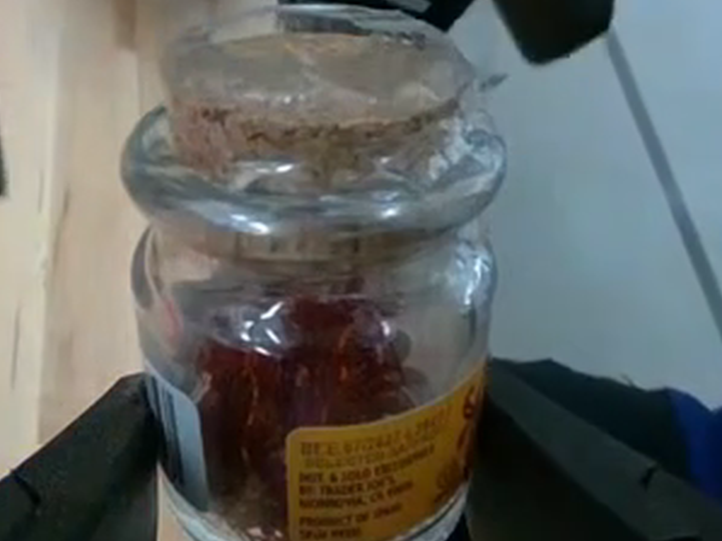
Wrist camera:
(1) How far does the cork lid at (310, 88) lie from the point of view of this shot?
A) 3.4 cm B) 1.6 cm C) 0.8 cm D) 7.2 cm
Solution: D)
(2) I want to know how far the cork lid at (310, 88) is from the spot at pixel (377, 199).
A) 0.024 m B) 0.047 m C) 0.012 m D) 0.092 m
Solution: C)
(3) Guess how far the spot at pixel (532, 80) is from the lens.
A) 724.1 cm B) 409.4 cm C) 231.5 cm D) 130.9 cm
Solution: C)
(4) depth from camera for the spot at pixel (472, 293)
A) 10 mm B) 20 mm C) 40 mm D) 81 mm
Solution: D)
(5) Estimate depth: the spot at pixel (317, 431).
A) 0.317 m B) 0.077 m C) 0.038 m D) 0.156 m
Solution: B)
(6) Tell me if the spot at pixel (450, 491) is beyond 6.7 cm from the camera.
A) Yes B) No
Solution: A)
